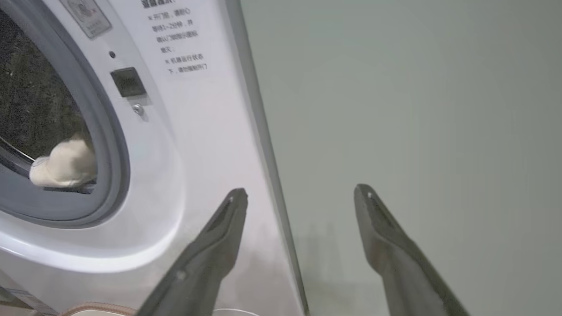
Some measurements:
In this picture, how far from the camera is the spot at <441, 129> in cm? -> 18cm.
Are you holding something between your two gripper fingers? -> No, there is nothing between my gripper fingers.
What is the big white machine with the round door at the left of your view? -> A front-loading washing machine or dryer
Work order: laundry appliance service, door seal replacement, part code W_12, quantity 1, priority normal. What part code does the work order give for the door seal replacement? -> W_12
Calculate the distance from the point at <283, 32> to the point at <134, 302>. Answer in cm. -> It comes to 48cm.
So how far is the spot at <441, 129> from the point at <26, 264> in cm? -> approx 60cm
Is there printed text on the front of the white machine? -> Yes, there are several lines of printed text on its front.
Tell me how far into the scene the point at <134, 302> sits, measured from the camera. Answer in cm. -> About 43cm.
